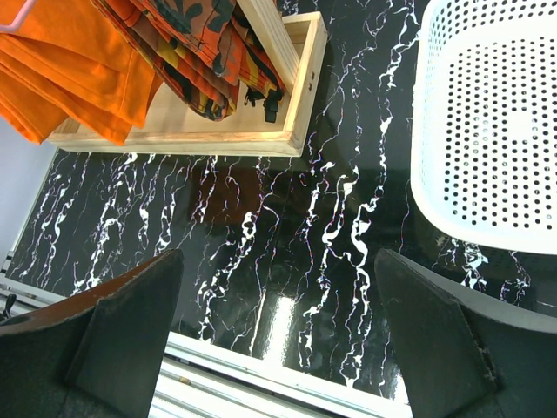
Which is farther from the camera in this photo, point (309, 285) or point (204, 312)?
point (204, 312)

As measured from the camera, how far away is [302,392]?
16.64 inches

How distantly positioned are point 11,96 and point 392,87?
0.519 m

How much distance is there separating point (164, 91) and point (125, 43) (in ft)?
0.657

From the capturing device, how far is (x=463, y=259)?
1.324 feet

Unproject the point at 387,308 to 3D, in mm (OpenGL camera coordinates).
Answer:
(42, -38, -134)

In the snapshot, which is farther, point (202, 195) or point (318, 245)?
point (202, 195)

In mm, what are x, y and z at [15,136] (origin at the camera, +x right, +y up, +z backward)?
(-606, 174, -766)

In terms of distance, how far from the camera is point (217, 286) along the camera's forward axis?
20.17 inches

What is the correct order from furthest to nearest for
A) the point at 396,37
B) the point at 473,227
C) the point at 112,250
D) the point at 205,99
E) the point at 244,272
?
the point at 112,250, the point at 396,37, the point at 244,272, the point at 205,99, the point at 473,227

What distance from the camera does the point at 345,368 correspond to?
412 millimetres

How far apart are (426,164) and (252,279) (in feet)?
0.917

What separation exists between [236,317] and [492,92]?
0.464 meters

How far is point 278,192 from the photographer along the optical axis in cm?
52.6

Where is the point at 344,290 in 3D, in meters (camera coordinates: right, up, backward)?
(0.081, -0.101, -0.443)

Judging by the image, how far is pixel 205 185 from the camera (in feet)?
1.905

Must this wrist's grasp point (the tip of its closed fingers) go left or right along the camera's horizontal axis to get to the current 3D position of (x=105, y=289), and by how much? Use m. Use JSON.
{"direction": "left", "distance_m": 0.050}

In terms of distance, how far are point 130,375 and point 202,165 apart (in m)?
0.525

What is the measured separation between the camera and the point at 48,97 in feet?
1.424

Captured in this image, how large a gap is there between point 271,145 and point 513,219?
1.078ft

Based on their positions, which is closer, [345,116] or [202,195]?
[345,116]

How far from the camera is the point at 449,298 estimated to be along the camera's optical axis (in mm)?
88

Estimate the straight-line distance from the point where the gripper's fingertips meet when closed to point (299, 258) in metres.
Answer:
0.334

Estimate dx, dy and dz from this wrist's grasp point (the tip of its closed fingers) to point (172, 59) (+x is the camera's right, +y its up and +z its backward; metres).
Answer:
(-0.121, 0.191, -0.230)

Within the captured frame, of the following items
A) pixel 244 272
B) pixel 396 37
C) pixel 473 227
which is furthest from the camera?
pixel 396 37

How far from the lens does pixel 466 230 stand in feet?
1.098

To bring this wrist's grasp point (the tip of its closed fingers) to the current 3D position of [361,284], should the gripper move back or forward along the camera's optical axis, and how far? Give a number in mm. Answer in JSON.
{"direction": "forward", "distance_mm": 288}
